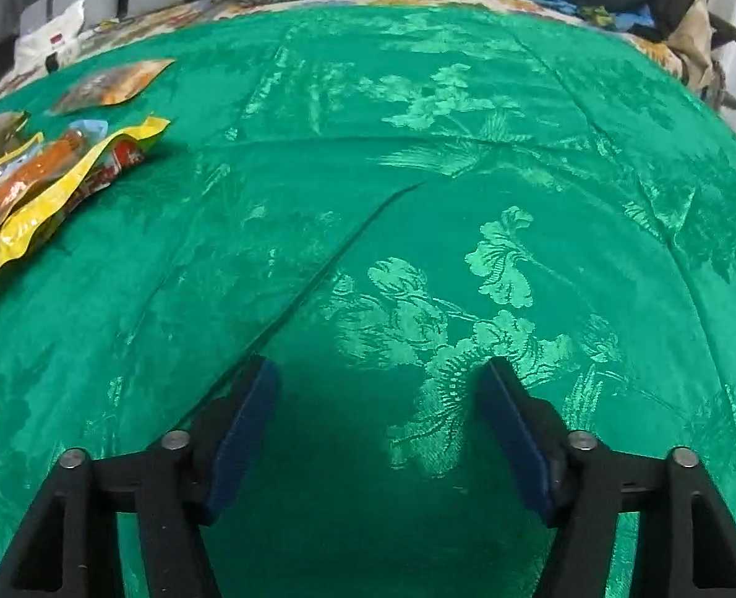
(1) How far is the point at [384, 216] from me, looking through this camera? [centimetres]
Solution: ~16.6cm.
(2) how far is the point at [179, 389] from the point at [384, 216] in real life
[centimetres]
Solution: ~11.1cm.
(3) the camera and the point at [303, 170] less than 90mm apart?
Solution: No.
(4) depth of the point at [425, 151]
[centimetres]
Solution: ~19.3cm.
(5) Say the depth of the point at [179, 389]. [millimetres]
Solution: ~122mm.
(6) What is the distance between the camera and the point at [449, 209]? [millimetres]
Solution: ~167mm.
